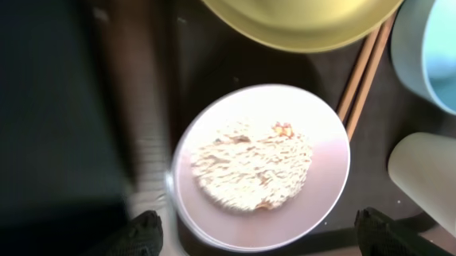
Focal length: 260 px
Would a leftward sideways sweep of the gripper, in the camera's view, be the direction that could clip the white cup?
no
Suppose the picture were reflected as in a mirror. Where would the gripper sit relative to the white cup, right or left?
right
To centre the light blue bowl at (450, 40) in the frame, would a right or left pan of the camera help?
right
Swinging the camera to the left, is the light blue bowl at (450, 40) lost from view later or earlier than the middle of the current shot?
earlier
